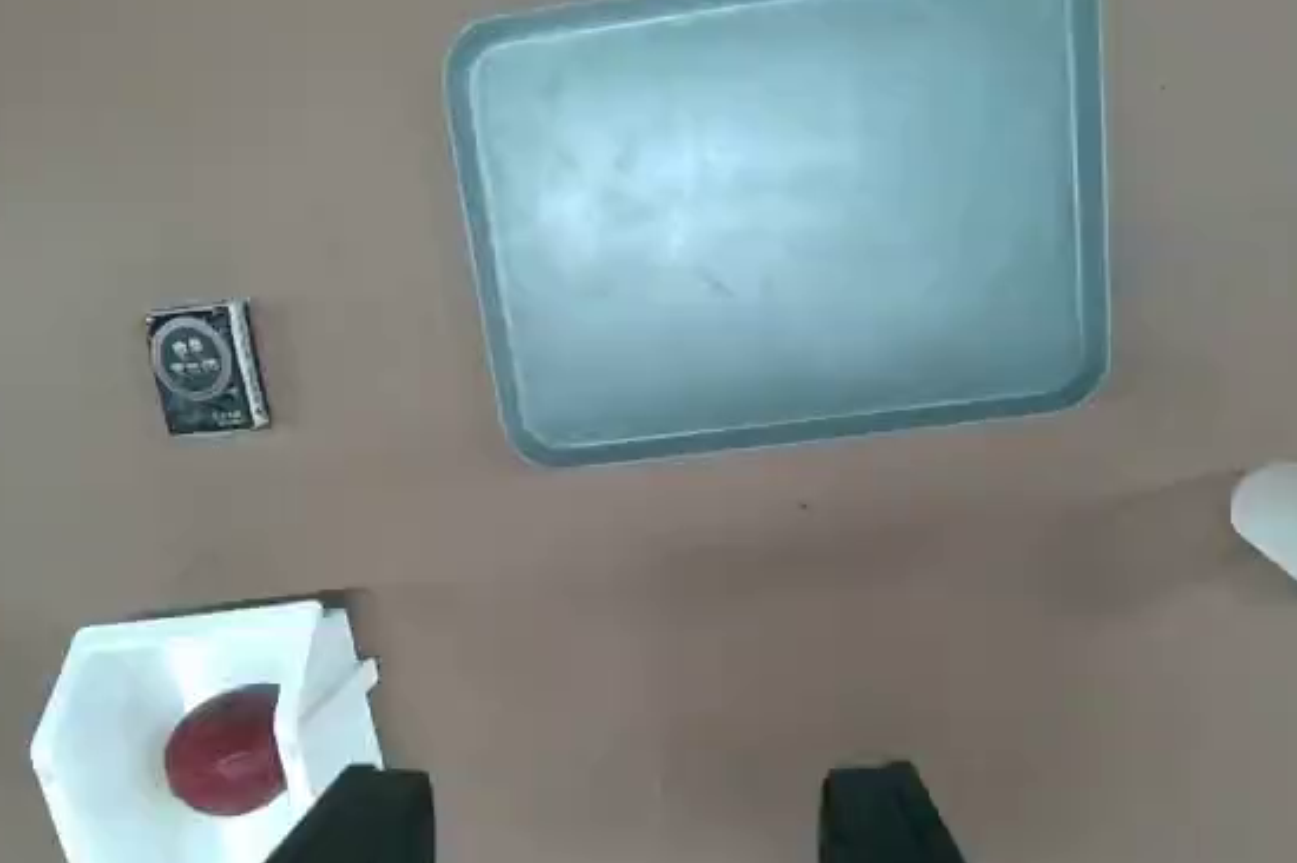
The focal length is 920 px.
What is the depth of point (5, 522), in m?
0.585
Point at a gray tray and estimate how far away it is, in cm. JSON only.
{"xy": [791, 203], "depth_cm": 51.0}
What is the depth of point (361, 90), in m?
0.510
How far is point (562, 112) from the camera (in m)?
0.506
